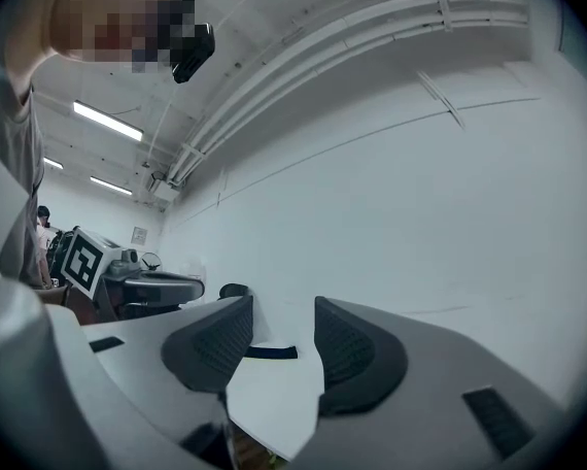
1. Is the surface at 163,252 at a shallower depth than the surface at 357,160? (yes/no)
No.
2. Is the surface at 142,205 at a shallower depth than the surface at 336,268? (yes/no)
No.
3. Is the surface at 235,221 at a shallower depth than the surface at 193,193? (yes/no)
Yes.
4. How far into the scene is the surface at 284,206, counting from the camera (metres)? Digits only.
1.12
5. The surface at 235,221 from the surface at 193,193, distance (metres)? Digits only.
1.71
